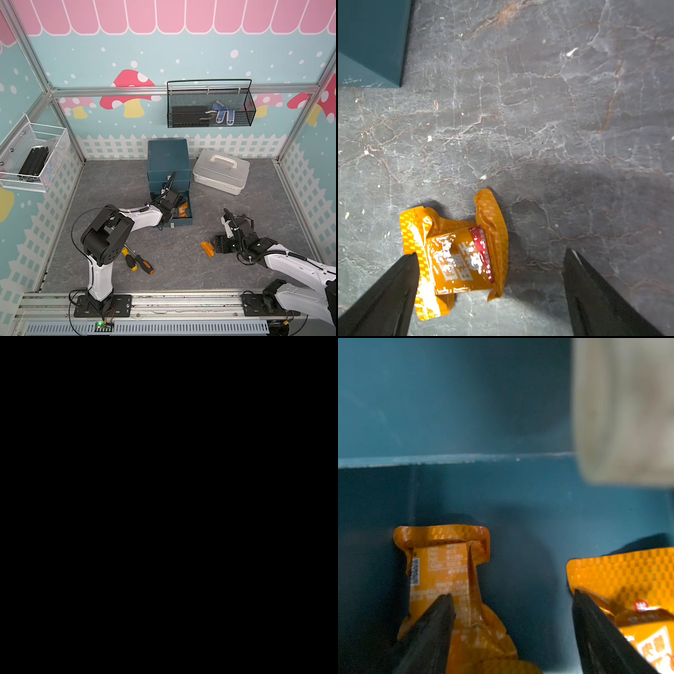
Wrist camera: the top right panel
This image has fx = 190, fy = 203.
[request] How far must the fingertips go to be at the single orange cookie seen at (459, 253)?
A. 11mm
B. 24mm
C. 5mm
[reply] B
